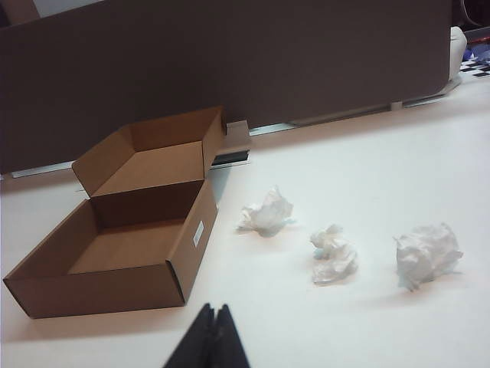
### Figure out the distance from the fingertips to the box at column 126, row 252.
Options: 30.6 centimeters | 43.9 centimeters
43.9 centimeters

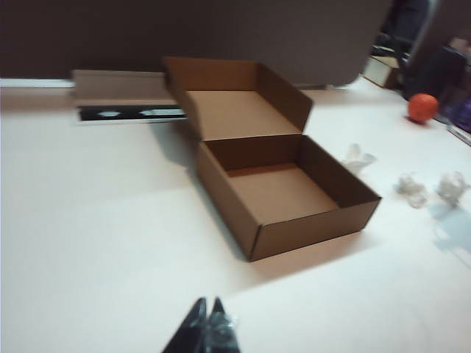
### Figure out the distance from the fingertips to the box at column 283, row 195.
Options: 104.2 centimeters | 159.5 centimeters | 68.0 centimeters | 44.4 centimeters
44.4 centimeters

